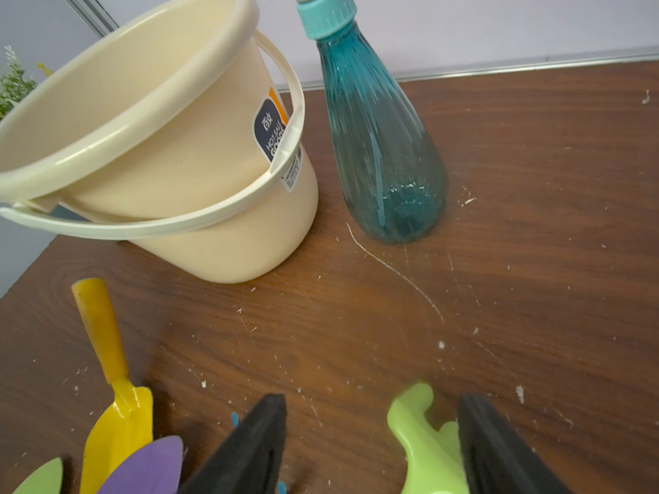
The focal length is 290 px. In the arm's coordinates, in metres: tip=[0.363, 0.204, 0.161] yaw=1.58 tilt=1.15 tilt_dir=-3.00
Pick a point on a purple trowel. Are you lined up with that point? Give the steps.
Purple trowel: at (145, 477)
Where the gripper would land if lowered straight down: (410, 446)
Gap right in the picture ≈ -0.212 m
Gap up in the picture ≈ -0.014 m
Picture right, in the arm's axes = (cos(yaw), sin(yaw)) = (cos(1.58), sin(1.58)) = (-0.009, 1.000)
Picture up, in the arm's axes = (-sin(yaw), cos(yaw)) = (-1.000, -0.009)
Move = gap right * picture right + gap up * picture up = -0.212 * (-0.009, 1.000) + (-0.014) * (-1.000, -0.009) = (0.016, -0.212) m
Goal = tip + move = (0.363, 0.204) + (0.016, -0.212) = (0.379, -0.008) m
Length of the move = sqrt(0.016^2 + (-0.212)^2) = 0.213 m
Lined up (within 0.02 m)? 0.213 >= 0.02, so no
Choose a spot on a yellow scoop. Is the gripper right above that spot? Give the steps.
Yellow scoop: at (122, 432)
Where the gripper would land if lowered straight down: (410, 446)
Gap right in the picture ≈ -0.267 m
Gap up in the picture ≈ 0.016 m
Picture right, in the arm's axes = (cos(yaw), sin(yaw)) = (cos(1.58), sin(1.58)) = (-0.009, 1.000)
Picture up, in the arm's axes = (-sin(yaw), cos(yaw)) = (-1.000, -0.009)
Move = gap right * picture right + gap up * picture up = -0.267 * (-0.009, 1.000) + 0.016 * (-1.000, -0.009) = (-0.014, -0.267) m
Goal = tip + move = (0.363, 0.204) + (-0.014, -0.267) = (0.349, -0.063) m
Length of the move = sqrt((-0.014)^2 + (-0.267)^2) = 0.267 m
Lined up (within 0.02 m)? 0.267 >= 0.02, so no
